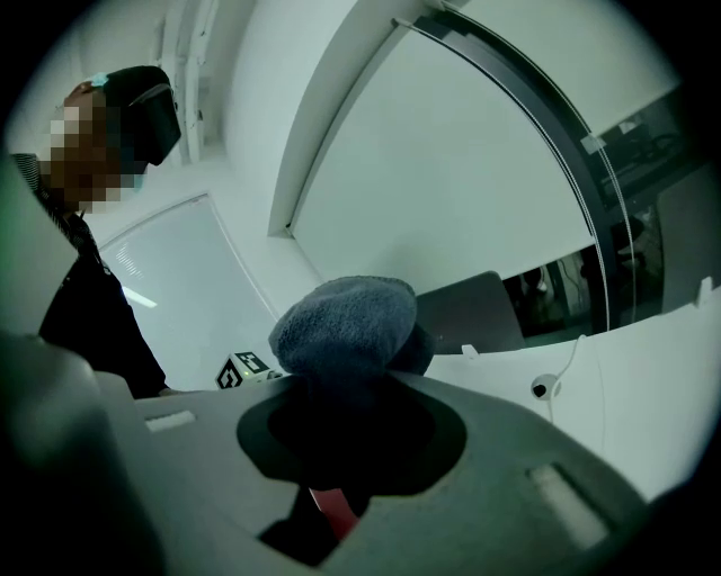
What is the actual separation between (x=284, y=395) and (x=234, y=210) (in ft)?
4.465

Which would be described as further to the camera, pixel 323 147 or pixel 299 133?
pixel 323 147

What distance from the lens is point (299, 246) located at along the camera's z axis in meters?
1.146

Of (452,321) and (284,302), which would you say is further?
(284,302)

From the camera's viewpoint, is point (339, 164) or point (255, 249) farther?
point (255, 249)

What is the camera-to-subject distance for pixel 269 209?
86.0 cm

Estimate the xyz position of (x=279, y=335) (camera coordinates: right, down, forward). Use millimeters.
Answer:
(-49, 31, 95)

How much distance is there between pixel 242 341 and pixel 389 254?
3.049ft

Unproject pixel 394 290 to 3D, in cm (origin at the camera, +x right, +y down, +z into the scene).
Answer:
(2.3, 0.5, 11.2)

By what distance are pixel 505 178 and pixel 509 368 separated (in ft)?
1.531

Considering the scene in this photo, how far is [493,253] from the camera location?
0.410m

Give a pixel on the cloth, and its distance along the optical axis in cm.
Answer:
(344, 321), 9.4 cm

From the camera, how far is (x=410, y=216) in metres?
0.529

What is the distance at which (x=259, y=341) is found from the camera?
0.898 meters

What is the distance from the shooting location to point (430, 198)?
1.497 feet

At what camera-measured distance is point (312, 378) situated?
0.289ft

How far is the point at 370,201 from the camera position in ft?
1.973

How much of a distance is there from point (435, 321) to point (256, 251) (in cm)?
109.3
